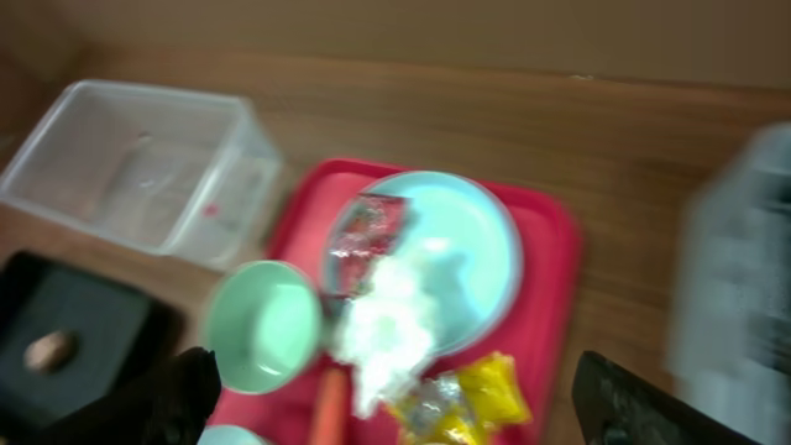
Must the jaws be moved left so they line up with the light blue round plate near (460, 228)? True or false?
False.
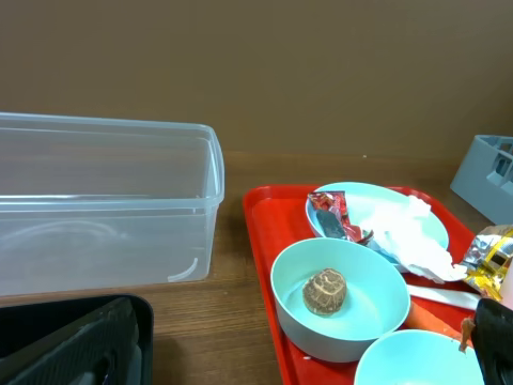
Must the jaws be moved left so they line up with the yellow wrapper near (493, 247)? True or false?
False.
